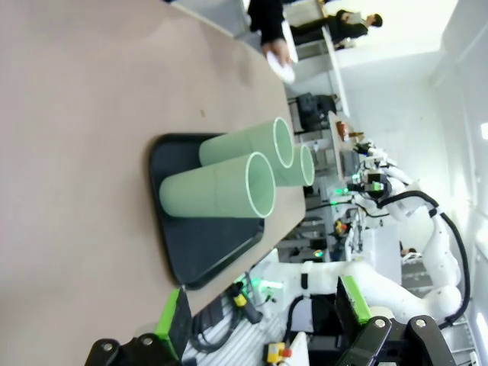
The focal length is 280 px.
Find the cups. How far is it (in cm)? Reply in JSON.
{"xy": [221, 187], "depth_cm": 34.4}
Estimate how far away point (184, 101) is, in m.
0.49
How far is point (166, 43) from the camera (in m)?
0.46
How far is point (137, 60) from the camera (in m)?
0.39
